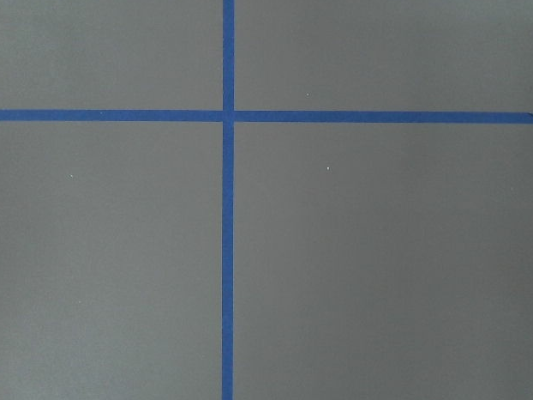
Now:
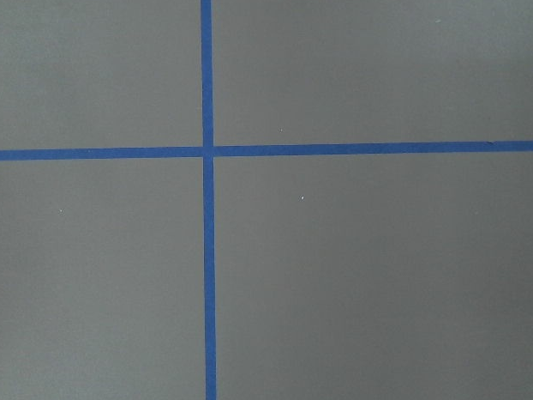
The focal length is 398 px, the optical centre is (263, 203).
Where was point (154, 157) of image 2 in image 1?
[171, 121]
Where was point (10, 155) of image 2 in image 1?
[17, 115]
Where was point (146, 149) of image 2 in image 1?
[162, 112]
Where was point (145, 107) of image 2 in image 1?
[161, 66]
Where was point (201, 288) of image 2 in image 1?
[219, 261]
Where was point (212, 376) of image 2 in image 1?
[229, 351]
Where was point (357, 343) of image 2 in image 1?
[380, 322]
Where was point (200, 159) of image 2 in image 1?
[220, 124]
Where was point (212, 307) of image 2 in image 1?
[229, 281]
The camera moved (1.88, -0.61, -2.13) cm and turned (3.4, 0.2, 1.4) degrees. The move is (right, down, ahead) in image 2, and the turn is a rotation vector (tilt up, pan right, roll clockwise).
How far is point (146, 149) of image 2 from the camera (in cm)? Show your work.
Match in image 1: (162, 112)
Lens distortion: small
With the camera's turn undone = (162, 112) rotated by (-3.4, -0.2, -1.4) degrees = (160, 139)
Disparity in x = 160 − 146 = 14 px
Pixels from centre = 160 − 263 = -103 px
Depth = (focal length × move right − pixels from centre × move ahead) / disparity = (398 × 1.88 − (-103) × (-2.13)) / 14 = (748.24 − 219.39) / 14 = 528.85 / 14 = 37.8 cm
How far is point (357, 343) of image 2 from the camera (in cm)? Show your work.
Match in image 1: (380, 322)
Lens distortion: small
With the camera's turn undone = (380, 322) rotated by (-3.4, -0.2, -1.4) degrees = (384, 345)
Disparity in x = 384 − 357 = 27 px
Pixels from centre = 384 − 263 = 121 px
Depth = (focal length × move right − pixels from centre × move ahead) / disparity = (398 × 1.88 − 121 × (-2.13)) / 27 = (748.24 − (-257.73)) / 27 = 1005.97 / 27 = 37.3 cm
